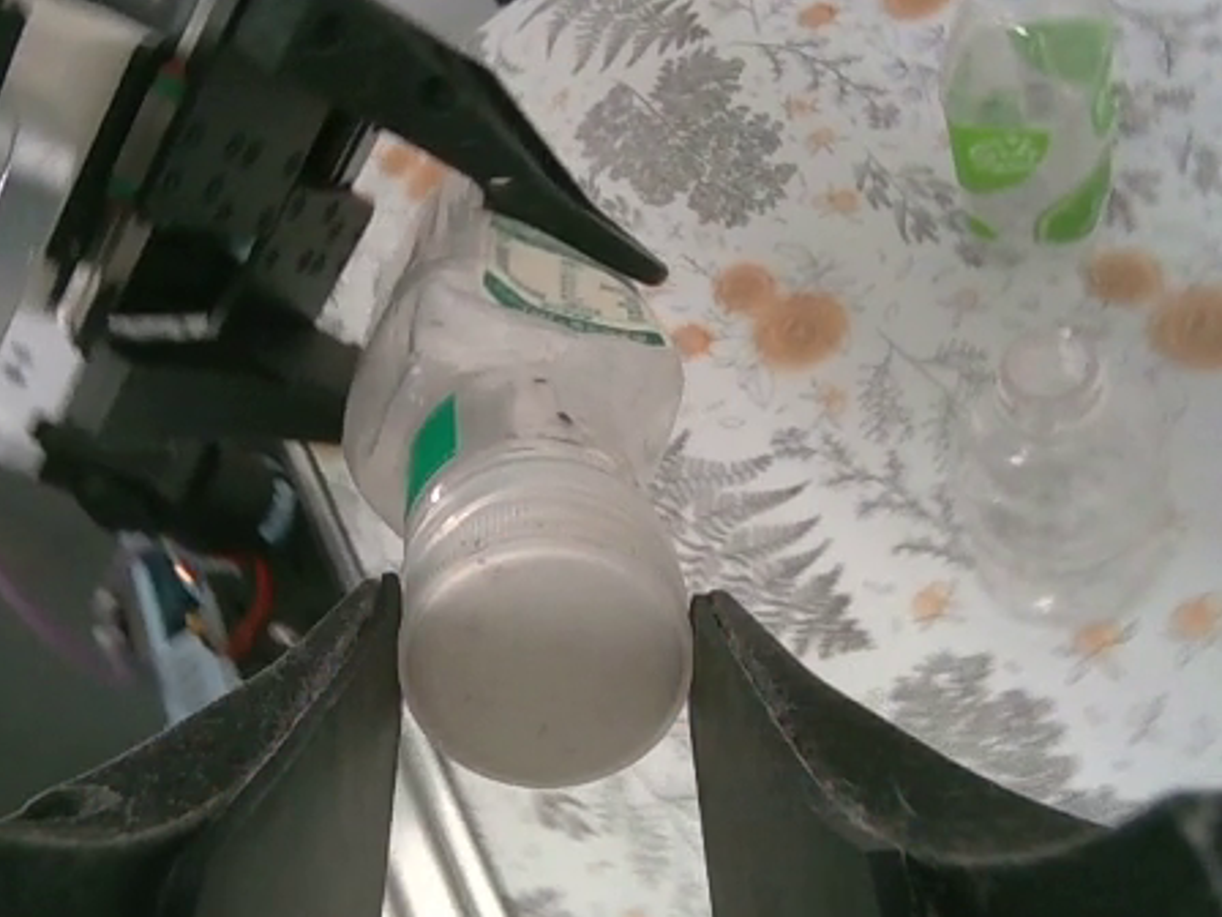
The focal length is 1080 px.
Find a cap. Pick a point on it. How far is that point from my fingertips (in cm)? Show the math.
Where the fingertips would meet: pixel (549, 606), depth ≈ 14.9 cm
Cap: pixel (546, 601), depth ≈ 13.3 cm
Forward = object depth - fingertip depth = 13.3 - 14.9 = -1.6 cm
Right of the fingertips ≈ 0.0 cm
Down from the fingertips ≈ -0.3 cm
Total distance = √(forward² + right² + down²) = √((-1.6)² + 0.0² + (-0.3)²) = 1.6 cm
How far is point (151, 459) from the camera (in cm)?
50.5
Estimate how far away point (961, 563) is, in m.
0.443
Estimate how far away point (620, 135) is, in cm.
64.0
